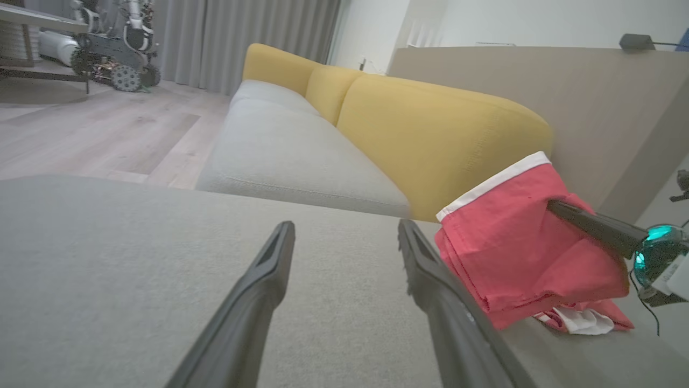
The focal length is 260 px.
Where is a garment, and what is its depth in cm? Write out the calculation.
Location: (529, 264)
Opposite edges: (484, 181), (560, 304)
Apparent size = √((560 - 484)² + (304 - 181)²) = 145 px
Actual size ≈ 14.7 cm
Distance = focal length × actual size / apparent size = 260 × 14.7 / 145 = 26.4 cm
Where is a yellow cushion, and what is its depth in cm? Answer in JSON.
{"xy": [441, 135], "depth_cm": 76.5}
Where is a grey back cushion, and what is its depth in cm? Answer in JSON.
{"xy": [286, 159], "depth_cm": 67.8}
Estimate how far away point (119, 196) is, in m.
0.34
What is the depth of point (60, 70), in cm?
206.8
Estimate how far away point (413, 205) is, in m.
0.82
